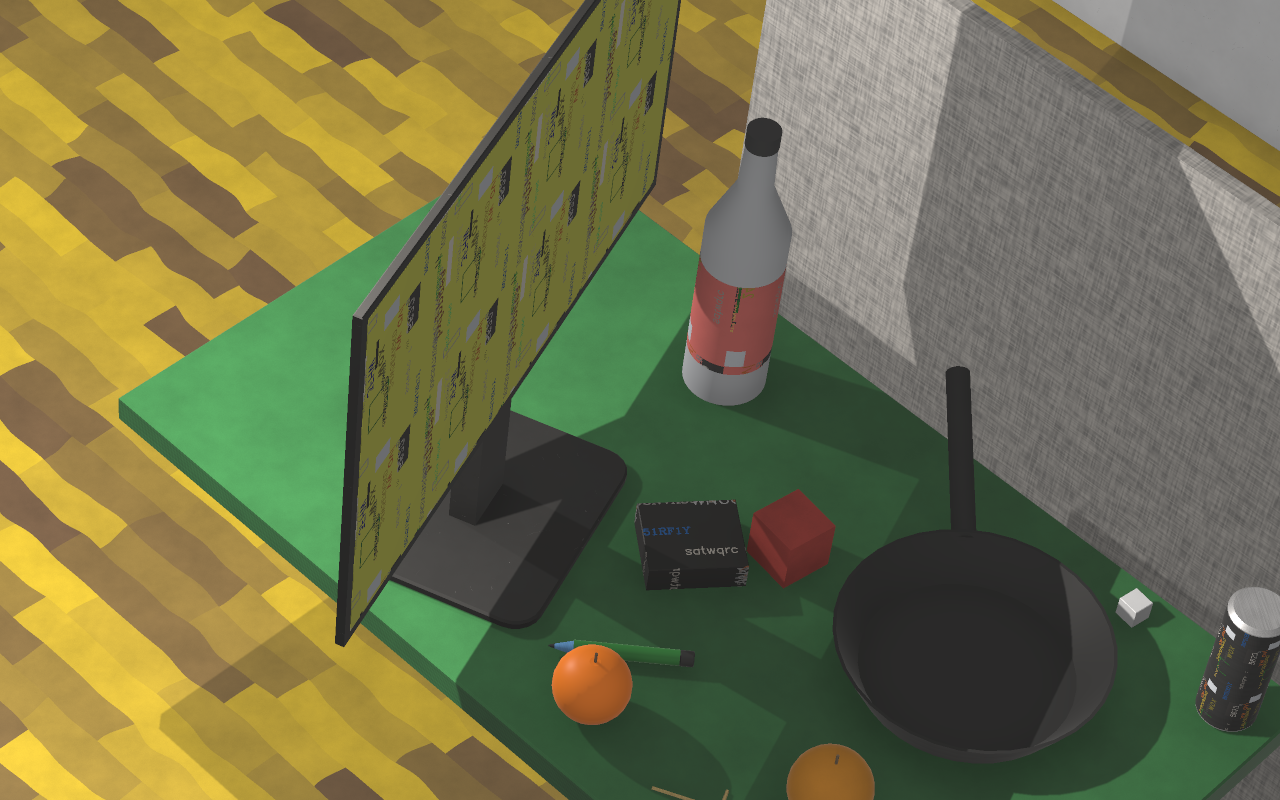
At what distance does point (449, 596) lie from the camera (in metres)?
3.000

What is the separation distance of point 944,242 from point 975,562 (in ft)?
2.049

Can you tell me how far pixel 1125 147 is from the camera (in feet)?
11.007

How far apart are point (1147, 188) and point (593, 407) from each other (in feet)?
1.929

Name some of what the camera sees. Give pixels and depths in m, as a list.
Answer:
- marker (637, 653): 2.975 m
- block (1134, 607): 3.051 m

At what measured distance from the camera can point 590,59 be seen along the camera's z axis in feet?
9.219

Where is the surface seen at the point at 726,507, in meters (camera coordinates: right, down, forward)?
(0.074, 0.092, 3.074)

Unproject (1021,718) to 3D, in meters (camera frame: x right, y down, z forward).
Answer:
(0.318, 0.265, 2.978)

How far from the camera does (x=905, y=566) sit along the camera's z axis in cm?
305.2

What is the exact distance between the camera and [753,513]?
9.982 feet

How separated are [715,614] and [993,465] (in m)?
0.783

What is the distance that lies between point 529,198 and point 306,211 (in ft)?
5.958

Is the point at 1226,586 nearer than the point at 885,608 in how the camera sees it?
No

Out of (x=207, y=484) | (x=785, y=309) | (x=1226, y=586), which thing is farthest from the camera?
(x=785, y=309)

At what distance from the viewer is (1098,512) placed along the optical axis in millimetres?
3654

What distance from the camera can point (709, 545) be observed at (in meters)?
3.043

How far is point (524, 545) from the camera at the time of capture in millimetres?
3046
